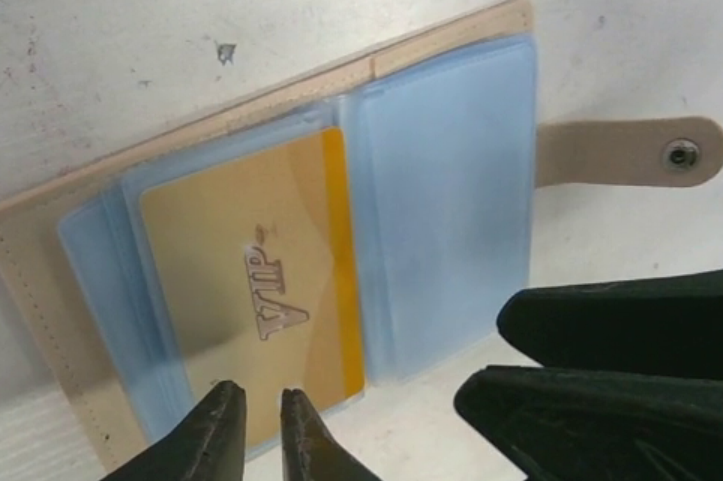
With respect to the gripper tips, the lateral displacement of the small tan strap at <668, 153> is 12.1 centimeters to the right.
Along where the gripper points, the separation between its tips and the small tan strap at <668, 153> is 8.3 centimeters.
